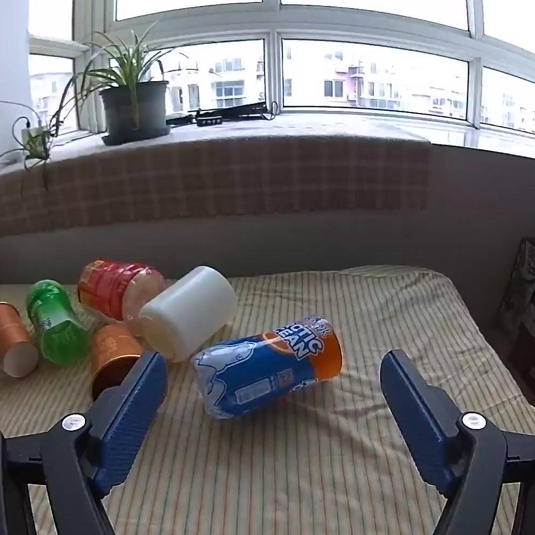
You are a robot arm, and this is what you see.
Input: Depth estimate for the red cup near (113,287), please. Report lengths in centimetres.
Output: ~33 centimetres.
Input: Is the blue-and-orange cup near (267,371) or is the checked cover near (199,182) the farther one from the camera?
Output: The checked cover.
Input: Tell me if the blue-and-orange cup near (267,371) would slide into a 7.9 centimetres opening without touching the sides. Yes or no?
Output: Yes.
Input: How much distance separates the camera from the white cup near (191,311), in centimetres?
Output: ~32 centimetres.
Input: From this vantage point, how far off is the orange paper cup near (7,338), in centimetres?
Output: ~28 centimetres.
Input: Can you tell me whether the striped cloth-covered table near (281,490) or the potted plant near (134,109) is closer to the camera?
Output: The striped cloth-covered table.
